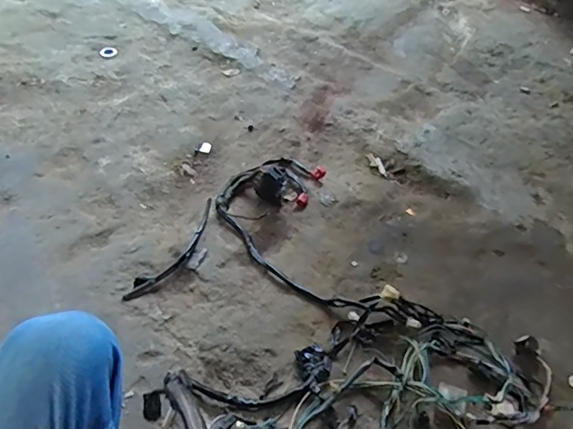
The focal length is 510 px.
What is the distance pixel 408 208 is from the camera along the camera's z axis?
111.4cm

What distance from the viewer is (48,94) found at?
128.6 centimetres

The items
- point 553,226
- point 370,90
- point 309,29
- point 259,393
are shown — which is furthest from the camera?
point 309,29

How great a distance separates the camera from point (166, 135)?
1213mm

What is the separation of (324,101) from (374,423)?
0.81m

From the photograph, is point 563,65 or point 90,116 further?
point 563,65

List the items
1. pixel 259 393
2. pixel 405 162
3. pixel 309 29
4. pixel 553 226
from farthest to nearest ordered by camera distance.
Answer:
pixel 309 29 → pixel 405 162 → pixel 553 226 → pixel 259 393

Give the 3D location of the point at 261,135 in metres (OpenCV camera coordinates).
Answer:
(-0.059, -0.189, 1.235)

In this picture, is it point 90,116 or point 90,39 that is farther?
point 90,39

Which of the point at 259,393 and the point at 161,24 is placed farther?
the point at 161,24

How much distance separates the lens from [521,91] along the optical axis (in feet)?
4.61

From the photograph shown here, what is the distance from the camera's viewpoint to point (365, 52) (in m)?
1.52

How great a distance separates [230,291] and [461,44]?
3.599 ft

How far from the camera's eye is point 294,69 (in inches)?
55.85

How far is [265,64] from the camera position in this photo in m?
1.42

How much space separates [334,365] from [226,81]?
83.0 cm

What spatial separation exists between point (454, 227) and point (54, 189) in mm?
842

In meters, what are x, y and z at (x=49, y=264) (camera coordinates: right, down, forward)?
(-0.437, 0.092, 0.946)

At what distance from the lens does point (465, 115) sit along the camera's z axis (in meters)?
1.31

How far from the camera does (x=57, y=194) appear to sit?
1.06 meters

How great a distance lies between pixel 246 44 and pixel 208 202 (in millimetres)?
617

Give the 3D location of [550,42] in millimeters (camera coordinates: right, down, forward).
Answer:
(777, -509, 1512)

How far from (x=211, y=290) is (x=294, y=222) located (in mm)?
232
